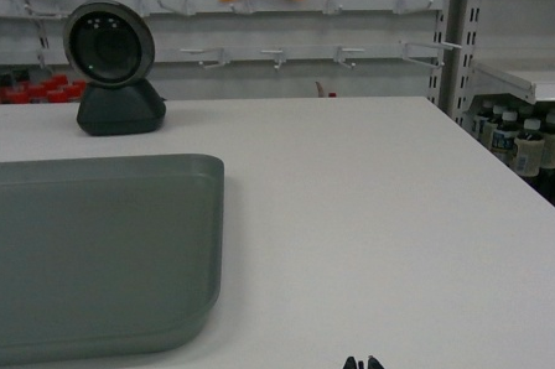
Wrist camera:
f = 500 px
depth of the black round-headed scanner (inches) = 21
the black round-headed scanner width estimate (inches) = 3
